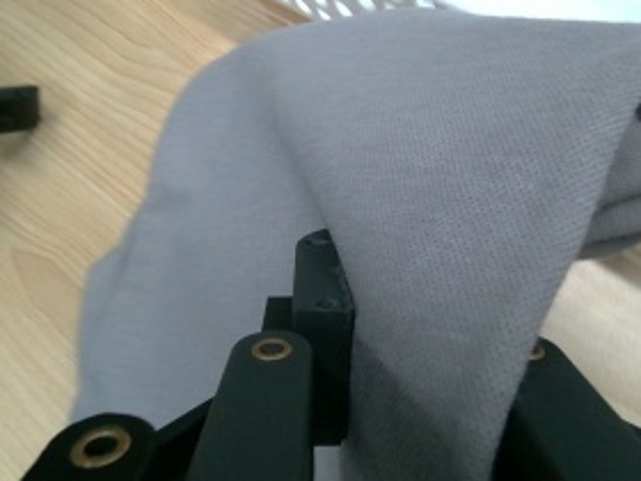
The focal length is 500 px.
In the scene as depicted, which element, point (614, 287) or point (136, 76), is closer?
point (614, 287)

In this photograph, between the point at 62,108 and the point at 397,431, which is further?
the point at 62,108

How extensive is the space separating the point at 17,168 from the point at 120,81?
75 mm

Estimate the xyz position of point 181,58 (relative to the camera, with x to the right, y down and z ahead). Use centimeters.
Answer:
(-7.3, -9.6, 26.2)

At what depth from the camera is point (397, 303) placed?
0.077m

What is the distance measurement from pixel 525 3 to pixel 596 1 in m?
0.029

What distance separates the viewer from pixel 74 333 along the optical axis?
0.800 ft

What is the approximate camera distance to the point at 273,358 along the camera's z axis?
0.070m

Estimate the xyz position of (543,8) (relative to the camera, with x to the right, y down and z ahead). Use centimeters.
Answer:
(9.9, -10.3, 21.9)

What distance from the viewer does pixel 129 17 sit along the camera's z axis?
27.7cm

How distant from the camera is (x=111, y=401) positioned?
221mm

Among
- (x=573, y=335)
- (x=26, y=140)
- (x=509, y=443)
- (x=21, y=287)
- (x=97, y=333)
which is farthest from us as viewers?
(x=26, y=140)

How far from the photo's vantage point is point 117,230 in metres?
0.249

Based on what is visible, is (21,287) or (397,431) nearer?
(397,431)

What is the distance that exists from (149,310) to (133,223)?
0.045 meters

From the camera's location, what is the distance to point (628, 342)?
0.602 feet

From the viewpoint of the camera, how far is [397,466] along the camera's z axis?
0.247 feet

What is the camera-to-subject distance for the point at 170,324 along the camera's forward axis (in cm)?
21.1

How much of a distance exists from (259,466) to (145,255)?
0.191 meters

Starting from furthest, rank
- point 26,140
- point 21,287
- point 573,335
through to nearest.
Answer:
point 26,140
point 21,287
point 573,335

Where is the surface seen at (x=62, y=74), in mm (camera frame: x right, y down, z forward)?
(-145, -94, 281)

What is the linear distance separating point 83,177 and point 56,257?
4.4cm
